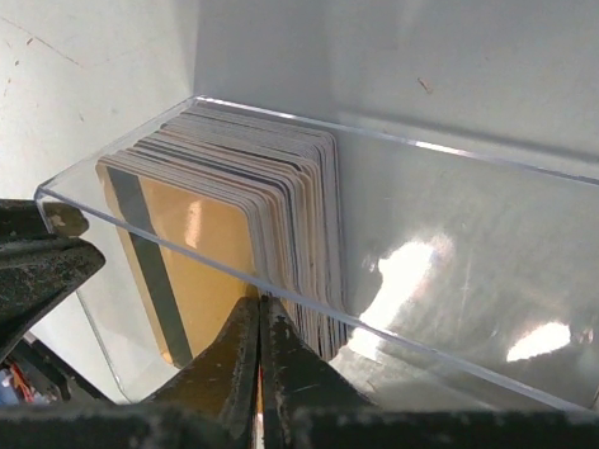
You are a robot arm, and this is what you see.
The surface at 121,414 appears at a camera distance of 34 mm.
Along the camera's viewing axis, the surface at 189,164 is 139 mm out.
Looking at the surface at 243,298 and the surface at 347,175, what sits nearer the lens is the surface at 243,298.
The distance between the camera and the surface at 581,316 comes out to 145 mm.
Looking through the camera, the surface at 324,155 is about 149 mm away.
